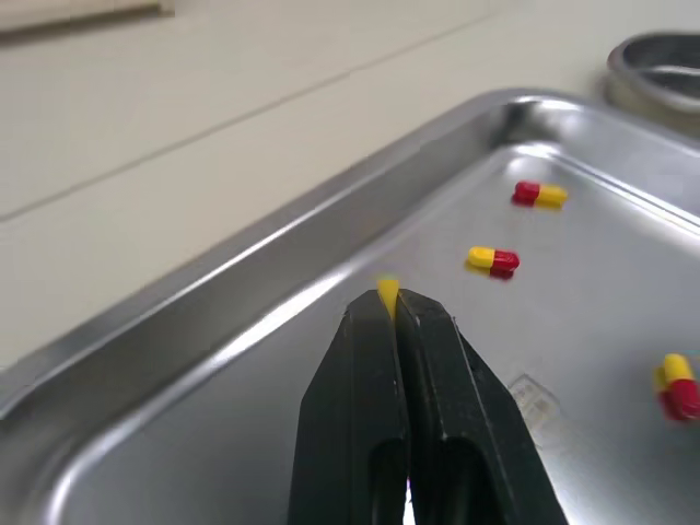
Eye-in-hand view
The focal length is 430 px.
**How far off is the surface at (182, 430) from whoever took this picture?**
5.3 inches.

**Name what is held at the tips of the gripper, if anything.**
a small object with a yellow end

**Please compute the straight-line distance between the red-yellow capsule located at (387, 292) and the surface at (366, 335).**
0.9 inches.

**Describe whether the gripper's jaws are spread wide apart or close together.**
The gripper's jaws are close together.

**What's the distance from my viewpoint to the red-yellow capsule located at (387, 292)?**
3.8 inches.

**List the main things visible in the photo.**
metal tray, red and yellow capsules, black gripper, round metal container, pale tabletop

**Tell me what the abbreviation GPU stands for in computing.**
graphics processing unit

